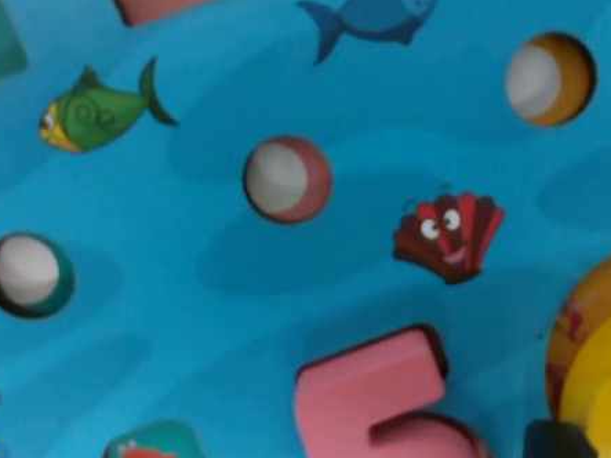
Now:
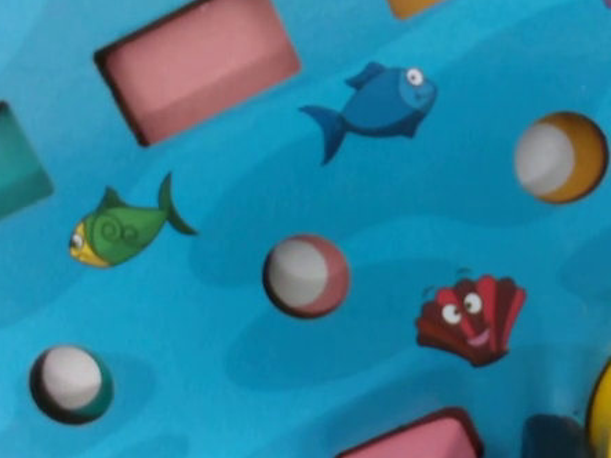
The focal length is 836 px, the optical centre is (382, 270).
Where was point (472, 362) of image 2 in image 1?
[445, 279]
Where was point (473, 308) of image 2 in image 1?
[452, 225]
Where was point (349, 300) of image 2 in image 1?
[329, 207]
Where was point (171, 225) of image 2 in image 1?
[151, 113]
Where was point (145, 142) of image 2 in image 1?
[130, 23]
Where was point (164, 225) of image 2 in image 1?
[144, 112]
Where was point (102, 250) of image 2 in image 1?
[74, 133]
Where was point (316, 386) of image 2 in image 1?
[288, 294]
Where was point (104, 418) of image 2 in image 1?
[60, 314]
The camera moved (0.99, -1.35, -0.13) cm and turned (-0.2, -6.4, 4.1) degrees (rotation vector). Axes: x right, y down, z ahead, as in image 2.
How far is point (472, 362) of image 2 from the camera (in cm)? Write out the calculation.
Match in image 1: (445, 279)
Lens distortion: small
Corrected for the turn = (445, 279) rotated by (0.2, 6.4, -4.1) degrees = (540, 268)
Disparity in y = 268 - 362 = -94 px
Pixels from centre = 268 - 270 = -2 px
Depth = (focal length × move down - pixels from centre × move ahead) / disparity = (836 × (-1.35) - (-2) × (-0.13)) / (-94) = (-1128.6 - 0.26) / (-94) = -1128.86 / (-94) = 12.0 cm
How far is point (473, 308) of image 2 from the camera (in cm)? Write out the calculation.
Match in image 1: (452, 225)
Lens distortion: small
Corrected for the turn = (452, 225) rotated by (0.2, 6.4, -4.1) degrees = (544, 213)
Disparity in y = 213 - 308 = -95 px
Pixels from centre = 213 - 270 = -57 px
Depth = (focal length × move down - pixels from centre × move ahead) / disparity = (836 × (-1.35) - (-57) × (-0.13)) / (-95) = (-1128.6 - 7.41) / (-95) = -1136.01 / (-95) = 12.0 cm
